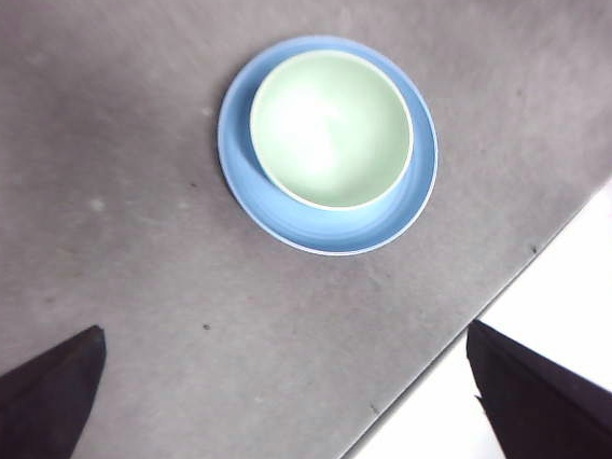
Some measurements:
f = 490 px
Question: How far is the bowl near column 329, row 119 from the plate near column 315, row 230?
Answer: 0.106 m

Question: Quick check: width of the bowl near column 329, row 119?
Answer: 0.137 m

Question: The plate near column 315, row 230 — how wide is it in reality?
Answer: 0.201 m

